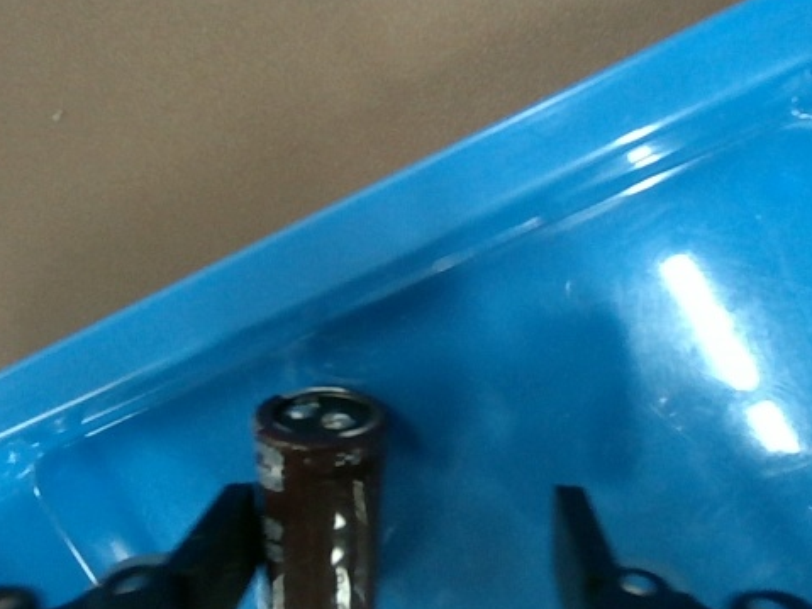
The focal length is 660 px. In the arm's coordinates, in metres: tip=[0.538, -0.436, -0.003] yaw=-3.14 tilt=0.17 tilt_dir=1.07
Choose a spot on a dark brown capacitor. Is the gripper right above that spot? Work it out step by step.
Dark brown capacitor: at (317, 535)
Going straight down, the gripper lands at: (407, 525)
Error right in the image ~ -0.013 m
Error up in the image ~ 0.019 m
Image right, in the arm's axes = (cos(yaw), sin(yaw)) = (cos(-3.14), sin(-3.14)) = (-1.000, -0.002)
Image up, in the arm's axes = (-sin(yaw), cos(yaw)) = (0.002, -1.000)
Move = error right * image right + error up * image up = -0.013 * (-1.000, -0.002) + 0.019 * (0.002, -1.000) = (0.013, -0.019) m
New position = tip + move = (0.538, -0.436) + (0.013, -0.019) = (0.551, -0.455) m
Distance to move = sqrt(0.013**2 + (-0.019)**2) = 0.023 m
Lined up (within 0.02 m)? 0.023 >= 0.02, so no
